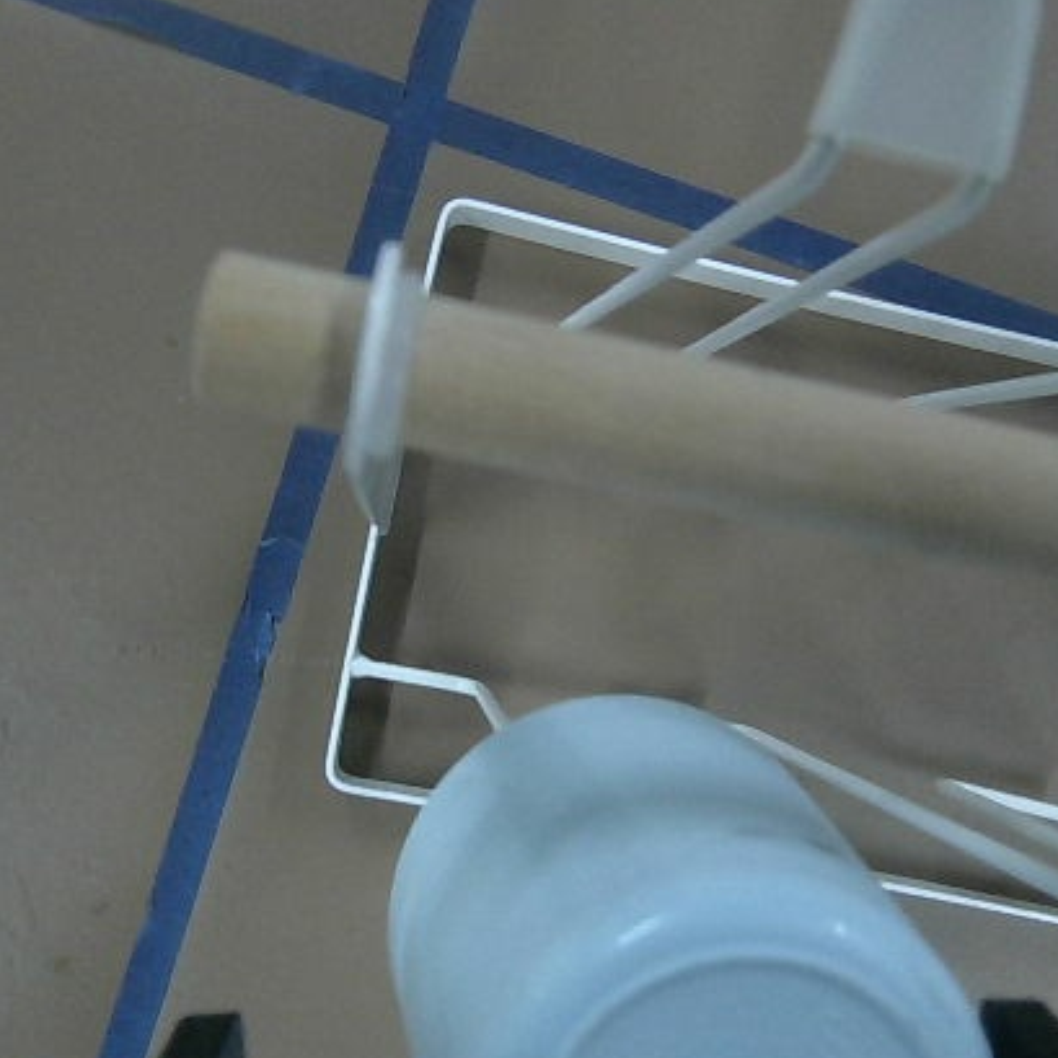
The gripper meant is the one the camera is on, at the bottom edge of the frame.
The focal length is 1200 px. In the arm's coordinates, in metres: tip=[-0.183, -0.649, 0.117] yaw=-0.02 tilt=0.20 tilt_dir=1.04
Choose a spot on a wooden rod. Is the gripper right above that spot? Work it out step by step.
Wooden rod: pixel (536, 399)
Going straight down, the gripper lands at: (603, 1033)
Gap right in the image ~ -0.014 m
Gap up in the image ~ 0.071 m
Image right, in the arm's axes = (cos(yaw), sin(yaw)) = (cos(-0.02), sin(-0.02)) = (1.000, -0.020)
Image up, in the arm's axes = (-sin(yaw), cos(yaw)) = (0.020, 1.000)
Move = gap right * image right + gap up * image up = -0.014 * (1.000, -0.020) + 0.071 * (0.020, 1.000) = (-0.013, 0.071) m
Target = tip + move = (-0.183, -0.649) + (-0.013, 0.071) = (-0.196, -0.578) m
Distance to move = sqrt((-0.013)**2 + 0.071**2) = 0.072 m
Lined up (within 0.02 m)? 0.072 >= 0.02, so no
